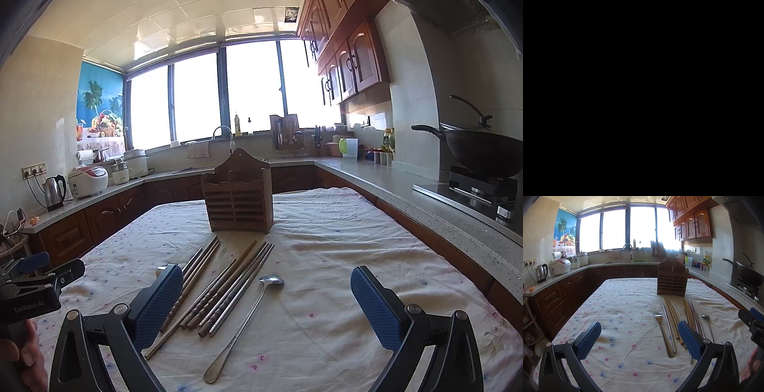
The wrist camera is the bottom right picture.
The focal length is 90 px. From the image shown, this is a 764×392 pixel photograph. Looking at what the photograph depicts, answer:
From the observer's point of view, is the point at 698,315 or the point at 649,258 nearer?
the point at 698,315

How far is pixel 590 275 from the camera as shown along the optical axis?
1433 mm

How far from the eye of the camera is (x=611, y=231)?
1752mm

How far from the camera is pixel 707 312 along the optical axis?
289 mm

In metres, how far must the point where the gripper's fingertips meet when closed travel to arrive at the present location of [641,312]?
0.185

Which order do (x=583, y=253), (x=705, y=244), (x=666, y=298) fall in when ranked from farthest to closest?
1. (x=583, y=253)
2. (x=705, y=244)
3. (x=666, y=298)

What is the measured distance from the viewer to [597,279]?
4.812 feet

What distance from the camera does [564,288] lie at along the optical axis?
0.829 m

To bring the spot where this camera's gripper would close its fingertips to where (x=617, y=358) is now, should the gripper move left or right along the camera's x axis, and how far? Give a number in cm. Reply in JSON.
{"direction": "left", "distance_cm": 4.3}

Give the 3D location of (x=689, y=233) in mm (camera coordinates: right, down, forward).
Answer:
(815, -1005, 1106)

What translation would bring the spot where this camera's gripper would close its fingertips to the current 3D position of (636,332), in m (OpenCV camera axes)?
(-0.005, 0.062, 0.096)

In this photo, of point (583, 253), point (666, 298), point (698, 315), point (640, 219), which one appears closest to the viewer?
point (698, 315)

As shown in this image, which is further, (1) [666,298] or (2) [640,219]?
(2) [640,219]

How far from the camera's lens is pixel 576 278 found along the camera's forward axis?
108.2 cm

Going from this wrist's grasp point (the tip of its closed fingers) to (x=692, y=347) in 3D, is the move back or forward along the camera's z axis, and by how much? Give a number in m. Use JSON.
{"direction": "back", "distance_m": 0.065}

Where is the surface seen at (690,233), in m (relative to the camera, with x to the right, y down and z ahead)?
(0.818, -0.972, 1.076)

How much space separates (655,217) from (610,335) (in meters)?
2.429

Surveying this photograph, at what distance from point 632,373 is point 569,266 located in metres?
1.377

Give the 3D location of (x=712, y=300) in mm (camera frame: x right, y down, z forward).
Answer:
(382, 28, 371)

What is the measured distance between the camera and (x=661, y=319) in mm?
270

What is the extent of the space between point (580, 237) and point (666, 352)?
9.020 feet

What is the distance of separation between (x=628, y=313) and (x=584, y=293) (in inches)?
52.39

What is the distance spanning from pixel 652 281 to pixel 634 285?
0.144 m

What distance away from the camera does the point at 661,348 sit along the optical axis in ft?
0.588

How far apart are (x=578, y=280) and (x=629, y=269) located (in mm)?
806

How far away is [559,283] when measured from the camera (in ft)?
2.460
